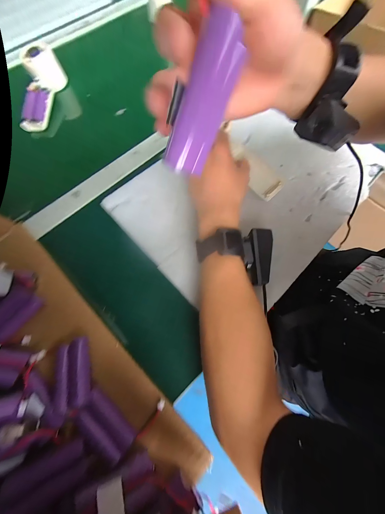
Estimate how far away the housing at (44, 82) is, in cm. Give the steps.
Edge pixels: (39, 42), (38, 133)
Actual size ~ 17.6 cm
Size in the image = sqrt((39 - 38)**2 + (133 - 42)**2) = 91 px
Focal length ~ 200 px
Distance from the camera = focal length * actual size / size in the image = 200 * 17.6 / 91 = 38.7 cm
